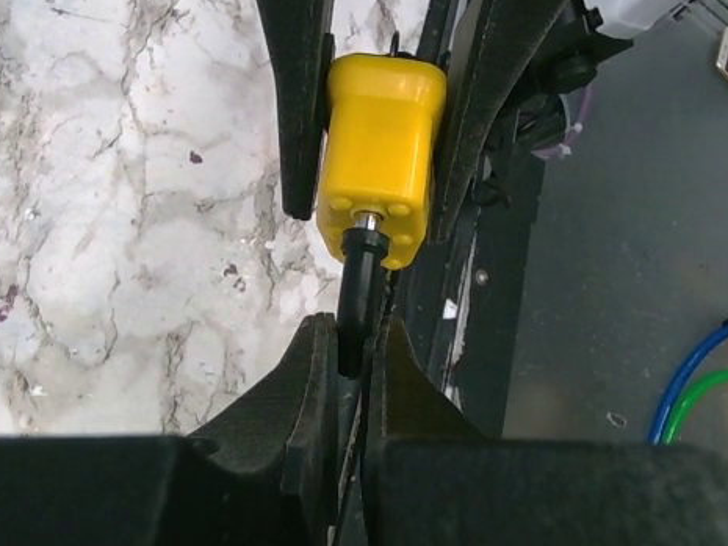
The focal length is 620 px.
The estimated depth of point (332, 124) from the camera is 13.5cm.
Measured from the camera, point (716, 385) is 64.5cm away.
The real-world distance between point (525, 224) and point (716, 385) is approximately 30.2cm.
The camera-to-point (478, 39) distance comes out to 12.5cm.
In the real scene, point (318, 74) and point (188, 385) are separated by 29.4cm, point to point.
